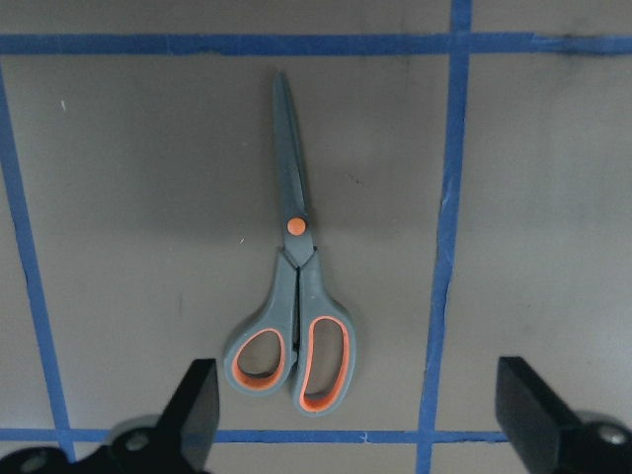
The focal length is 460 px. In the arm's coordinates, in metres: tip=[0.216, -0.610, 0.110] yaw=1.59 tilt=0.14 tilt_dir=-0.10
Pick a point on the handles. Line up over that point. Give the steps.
Handles: at (307, 336)
Spot straight below the gripper: (343, 291)
Gap right in the image ≈ -0.020 m
Gap up in the image ≈ -0.025 m
Image right, in the arm's axes = (cos(yaw), sin(yaw)) = (cos(1.59), sin(1.59)) = (-0.019, 1.000)
Image up, in the arm's axes = (-sin(yaw), cos(yaw)) = (-1.000, -0.019)
Move = gap right × image right + gap up × image up = -0.020 × (-0.019, 1.000) + (-0.025) × (-1.000, -0.019) = (0.025, -0.020) m
Target = tip + move = (0.216, -0.610) + (0.025, -0.020) = (0.241, -0.630) m
Length of the move = √(0.025² + (-0.020)²) = 0.032 m
Lined up before moving (within 0.02 m)? 0.032 ≥ 0.02, so no
